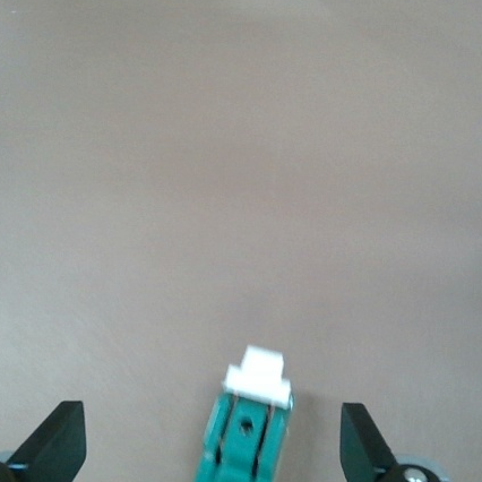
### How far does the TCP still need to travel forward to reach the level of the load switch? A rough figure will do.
approx. 3 inches

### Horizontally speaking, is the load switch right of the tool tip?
yes

